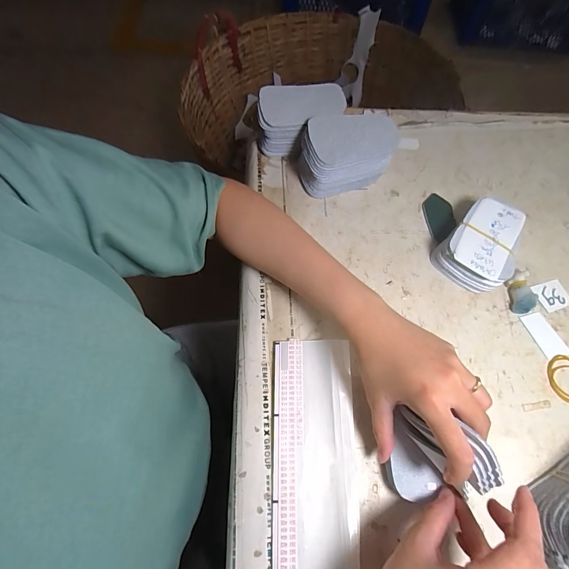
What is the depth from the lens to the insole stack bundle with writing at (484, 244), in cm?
36.9
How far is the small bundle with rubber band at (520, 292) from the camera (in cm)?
35.2
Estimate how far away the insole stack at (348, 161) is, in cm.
39.5
